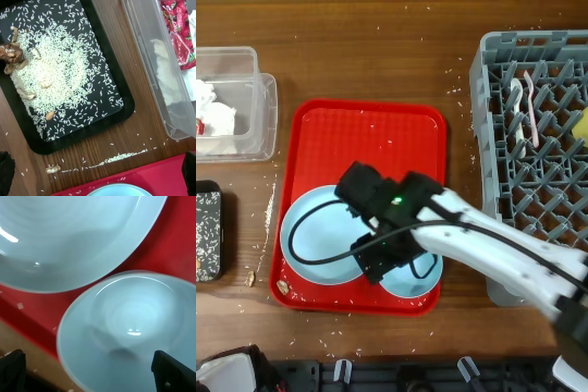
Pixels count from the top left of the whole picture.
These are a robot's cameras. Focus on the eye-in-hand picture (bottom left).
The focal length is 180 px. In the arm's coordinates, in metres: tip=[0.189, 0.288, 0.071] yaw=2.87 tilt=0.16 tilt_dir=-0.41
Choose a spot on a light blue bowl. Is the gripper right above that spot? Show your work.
Light blue bowl: at (145, 327)
Where the gripper would land: (102, 297)
Offset right in the picture ≈ 0.043 m
Offset up in the picture ≈ -0.029 m
Picture right, in the arm's axes = (cos(yaw), sin(yaw)) = (cos(2.87), sin(2.87)) = (-0.963, 0.268)
Picture up, in the arm's axes = (-sin(yaw), cos(yaw)) = (-0.268, -0.963)
Move = offset right · picture right + offset up · picture up = 0.043 · (-0.963, 0.268) + (-0.029) · (-0.268, -0.963) = (-0.034, 0.039) m
New position = tip + move = (0.189, 0.288) + (-0.034, 0.039) = (0.155, 0.327) m
Length of the move = √((-0.034)² + 0.039²) = 0.052 m
Lined up (within 0.02 m)? 0.052 ≥ 0.02, so no
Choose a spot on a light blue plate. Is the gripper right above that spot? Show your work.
Light blue plate: at (41, 233)
Where the gripper would land: (102, 297)
Offset right in the picture ≈ -0.053 m
Offset up in the picture ≈ 0.057 m
Picture right, in the arm's axes = (cos(yaw), sin(yaw)) = (cos(2.87), sin(2.87)) = (-0.963, 0.268)
Picture up, in the arm's axes = (-sin(yaw), cos(yaw)) = (-0.268, -0.963)
Move = offset right · picture right + offset up · picture up = -0.053 · (-0.963, 0.268) + 0.057 · (-0.268, -0.963) = (0.036, -0.069) m
New position = tip + move = (0.189, 0.288) + (0.036, -0.069) = (0.225, 0.219) m
Length of the move = √(0.036² + (-0.069)²) = 0.078 m
Lined up (within 0.02 m)? 0.078 ≥ 0.02, so no
